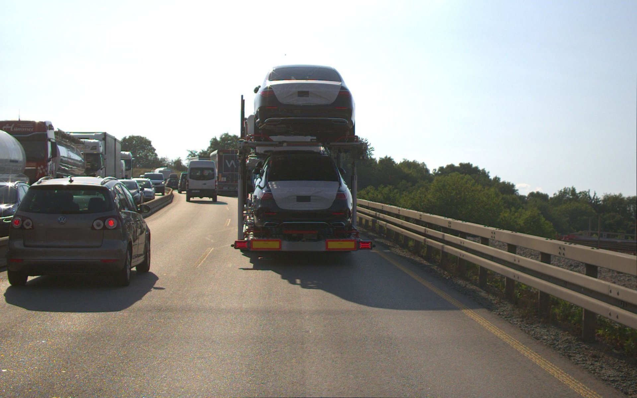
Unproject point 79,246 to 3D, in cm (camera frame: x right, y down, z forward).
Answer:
(-319, 70, 1533)

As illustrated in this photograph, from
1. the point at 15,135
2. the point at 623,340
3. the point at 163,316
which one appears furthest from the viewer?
the point at 15,135

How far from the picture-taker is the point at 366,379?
9.04 metres

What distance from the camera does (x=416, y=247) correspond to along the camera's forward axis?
27.0 m

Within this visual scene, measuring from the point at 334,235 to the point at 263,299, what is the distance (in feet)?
23.8

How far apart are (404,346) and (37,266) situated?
249 inches

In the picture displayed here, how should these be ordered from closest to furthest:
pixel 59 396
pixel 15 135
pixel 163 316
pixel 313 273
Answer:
pixel 59 396
pixel 163 316
pixel 313 273
pixel 15 135

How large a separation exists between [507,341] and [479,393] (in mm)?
2831

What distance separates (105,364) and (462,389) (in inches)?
120

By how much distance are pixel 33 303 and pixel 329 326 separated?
13.5 feet

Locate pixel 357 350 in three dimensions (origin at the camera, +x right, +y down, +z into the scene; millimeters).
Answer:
(380, 1440, 10569)

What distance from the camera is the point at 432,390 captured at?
342 inches

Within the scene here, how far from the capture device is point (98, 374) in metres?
9.10

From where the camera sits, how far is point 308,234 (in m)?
22.0

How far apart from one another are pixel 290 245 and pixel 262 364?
34.5 ft

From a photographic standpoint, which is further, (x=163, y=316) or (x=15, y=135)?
(x=15, y=135)

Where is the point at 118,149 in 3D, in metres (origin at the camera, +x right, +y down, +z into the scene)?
(-11.32, -2.56, 64.91)

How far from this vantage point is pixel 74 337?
11.2 metres

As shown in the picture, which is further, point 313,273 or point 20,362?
point 313,273

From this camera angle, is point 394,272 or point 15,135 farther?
point 15,135

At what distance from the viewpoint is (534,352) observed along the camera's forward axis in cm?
1053

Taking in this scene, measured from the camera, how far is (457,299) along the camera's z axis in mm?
15151

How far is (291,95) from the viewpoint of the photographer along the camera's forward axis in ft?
66.3
